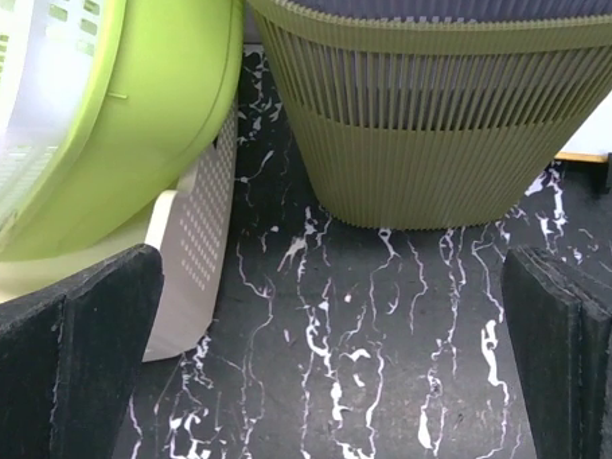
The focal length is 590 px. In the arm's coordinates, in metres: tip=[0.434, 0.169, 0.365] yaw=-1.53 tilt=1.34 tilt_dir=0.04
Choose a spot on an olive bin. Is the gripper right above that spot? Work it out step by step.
Olive bin: at (437, 163)
Going straight down, the gripper lands at: (357, 405)
Gap right in the picture ≈ 0.057 m
Gap up in the picture ≈ 0.132 m
Picture right, in the arm's axes = (cos(yaw), sin(yaw)) = (cos(-1.53), sin(-1.53)) = (0.041, -0.999)
Picture up, in the arm's axes = (-sin(yaw), cos(yaw)) = (0.999, 0.041)
Move = gap right * picture right + gap up * picture up = 0.057 * (0.041, -0.999) + 0.132 * (0.999, 0.041) = (0.134, -0.052) m
Goal = tip + move = (0.434, 0.169) + (0.134, -0.052) = (0.568, 0.117) m
Length of the move = sqrt(0.134^2 + (-0.052)^2) = 0.144 m
Lined up (within 0.02 m)? 0.144 >= 0.02, so no
